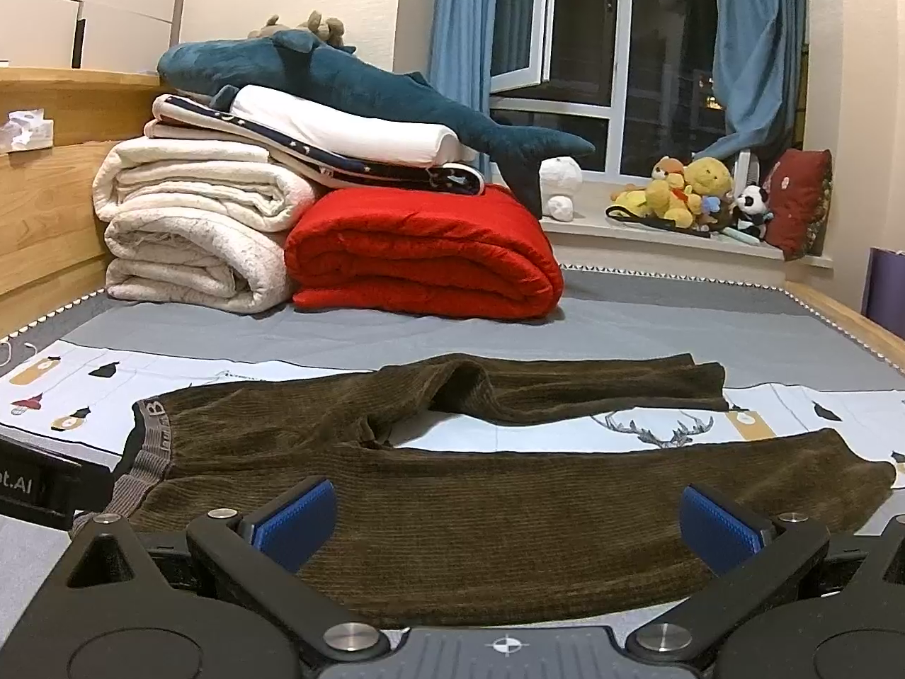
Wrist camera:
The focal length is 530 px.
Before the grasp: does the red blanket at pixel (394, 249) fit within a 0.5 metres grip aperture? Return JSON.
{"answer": true}
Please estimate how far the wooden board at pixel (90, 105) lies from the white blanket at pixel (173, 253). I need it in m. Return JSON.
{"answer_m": 0.515}
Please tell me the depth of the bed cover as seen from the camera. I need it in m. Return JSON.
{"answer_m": 0.886}
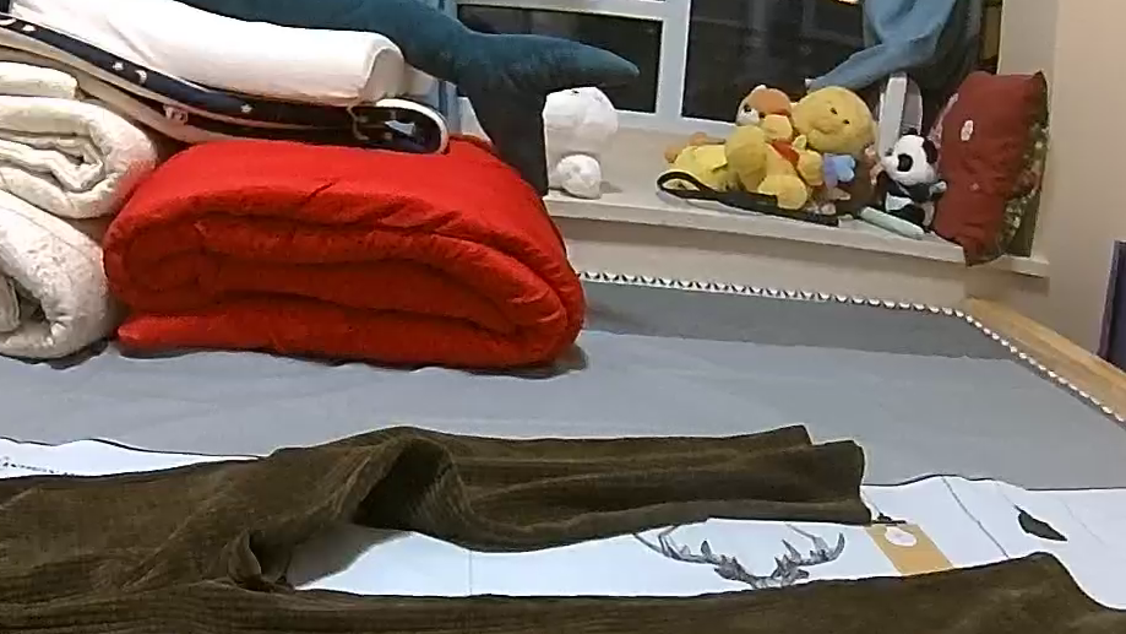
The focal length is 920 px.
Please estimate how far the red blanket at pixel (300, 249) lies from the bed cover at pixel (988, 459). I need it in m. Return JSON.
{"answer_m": 0.832}
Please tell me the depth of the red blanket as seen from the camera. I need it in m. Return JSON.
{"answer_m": 1.040}
